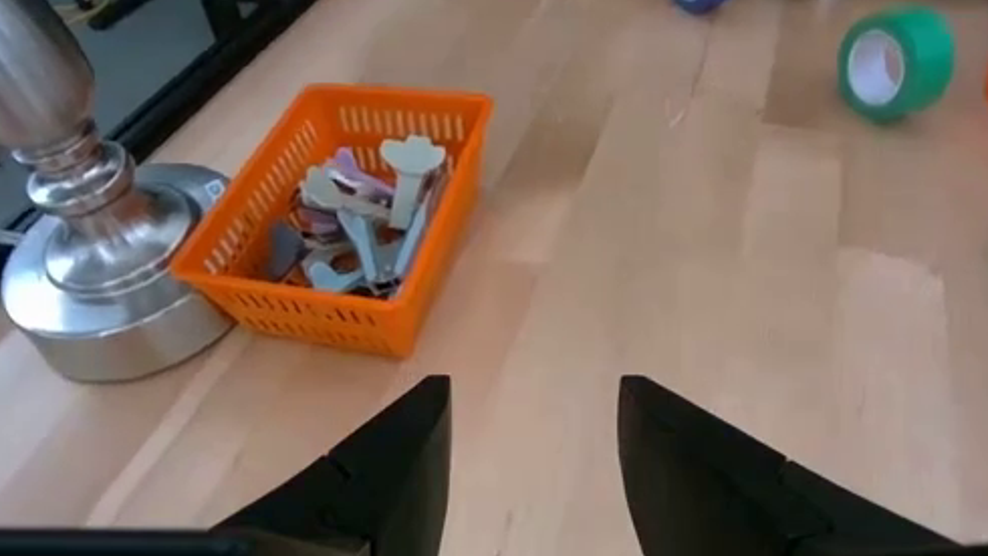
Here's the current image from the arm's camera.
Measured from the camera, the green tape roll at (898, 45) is 0.37 meters away.
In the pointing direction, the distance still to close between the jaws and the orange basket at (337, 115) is 0.30 meters.
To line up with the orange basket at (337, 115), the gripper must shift left.
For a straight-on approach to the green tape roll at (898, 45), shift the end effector 0.23 meters to the right and 0.06 meters up.
